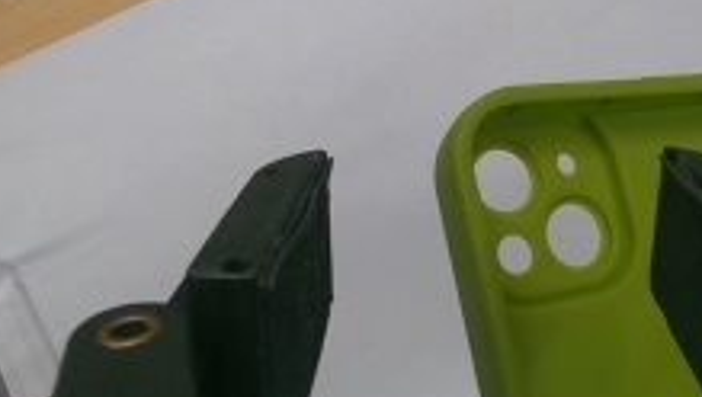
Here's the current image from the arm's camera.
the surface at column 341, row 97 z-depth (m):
0.34
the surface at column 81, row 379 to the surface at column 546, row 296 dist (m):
0.10
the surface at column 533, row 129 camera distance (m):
0.16
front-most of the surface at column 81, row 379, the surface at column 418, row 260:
surface at column 81, row 379
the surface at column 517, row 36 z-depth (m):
0.35
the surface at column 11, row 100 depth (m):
0.35
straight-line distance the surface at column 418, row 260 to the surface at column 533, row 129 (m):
0.13
